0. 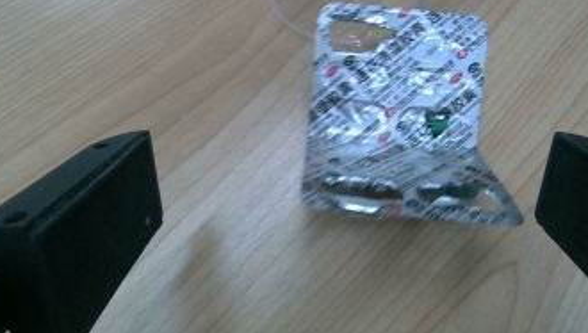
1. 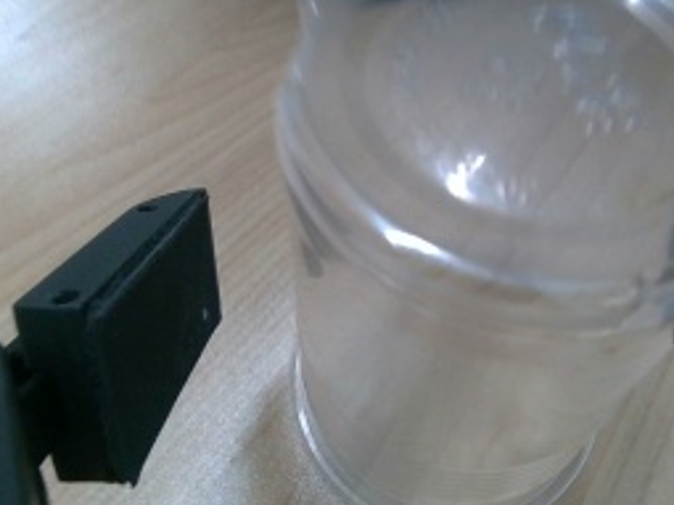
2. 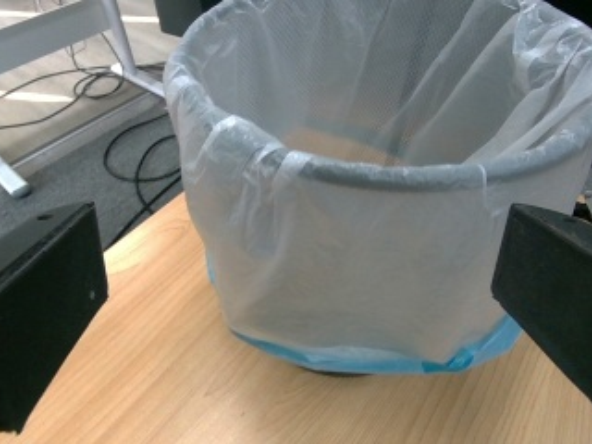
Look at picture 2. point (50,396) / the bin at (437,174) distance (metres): 0.385
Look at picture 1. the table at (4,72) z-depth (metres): 0.191
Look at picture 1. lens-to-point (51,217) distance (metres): 0.162
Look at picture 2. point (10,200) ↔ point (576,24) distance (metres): 1.658
